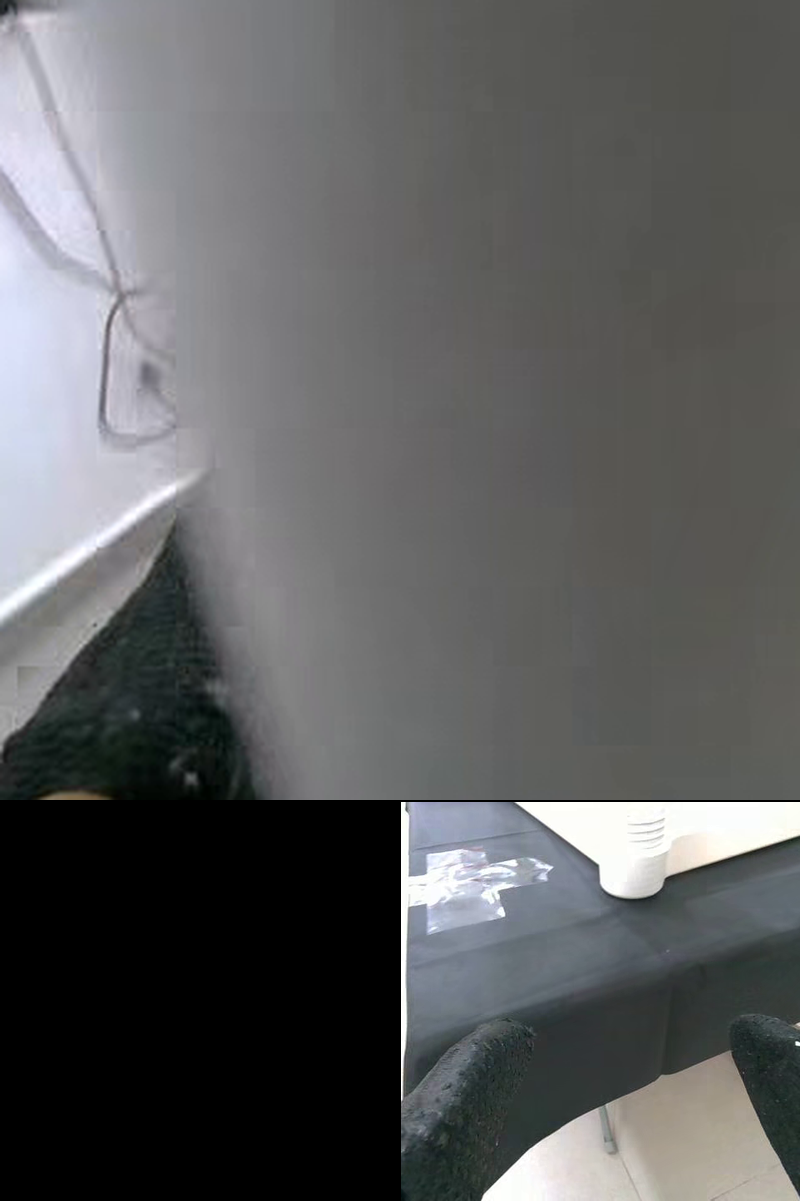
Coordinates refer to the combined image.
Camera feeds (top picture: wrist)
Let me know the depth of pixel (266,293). Approximately 6.3 cm.
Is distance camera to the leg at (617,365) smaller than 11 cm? Yes.
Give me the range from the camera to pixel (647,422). Approximately 5.9 cm.
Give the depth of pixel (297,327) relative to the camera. Approximately 6.3 cm.
